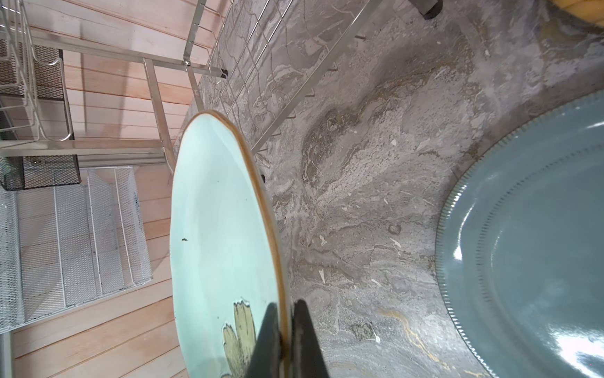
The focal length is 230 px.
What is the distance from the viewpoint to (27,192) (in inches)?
21.43

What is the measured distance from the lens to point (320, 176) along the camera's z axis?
32.6 cm

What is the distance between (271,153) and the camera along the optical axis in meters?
0.40

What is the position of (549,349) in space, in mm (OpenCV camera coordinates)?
(184, 111, 190)

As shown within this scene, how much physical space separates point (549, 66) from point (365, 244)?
0.21 m

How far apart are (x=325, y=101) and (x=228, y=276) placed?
9.22 inches

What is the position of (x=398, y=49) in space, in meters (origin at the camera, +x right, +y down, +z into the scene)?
(0.095, -0.129, 0.235)

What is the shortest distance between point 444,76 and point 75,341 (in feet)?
3.12

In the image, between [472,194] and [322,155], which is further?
[322,155]

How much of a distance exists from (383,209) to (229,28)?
17.10 inches

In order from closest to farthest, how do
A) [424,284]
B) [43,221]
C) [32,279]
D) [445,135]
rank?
[445,135], [424,284], [32,279], [43,221]

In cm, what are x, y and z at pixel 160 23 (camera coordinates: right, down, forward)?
(-28.8, -31.3, 44.8)

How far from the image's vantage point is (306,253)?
1.202 feet

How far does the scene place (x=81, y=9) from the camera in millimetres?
380

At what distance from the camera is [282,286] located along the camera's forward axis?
7.7 centimetres

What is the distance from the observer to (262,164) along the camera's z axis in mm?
421

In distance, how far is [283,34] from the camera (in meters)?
0.34

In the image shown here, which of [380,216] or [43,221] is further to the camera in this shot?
[43,221]

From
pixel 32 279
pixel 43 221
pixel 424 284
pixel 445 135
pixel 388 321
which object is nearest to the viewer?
pixel 445 135

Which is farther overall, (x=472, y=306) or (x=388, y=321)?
(x=388, y=321)

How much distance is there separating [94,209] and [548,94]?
2.919 ft

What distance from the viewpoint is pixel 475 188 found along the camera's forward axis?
205 mm

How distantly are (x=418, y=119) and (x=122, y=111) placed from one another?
2.390 feet
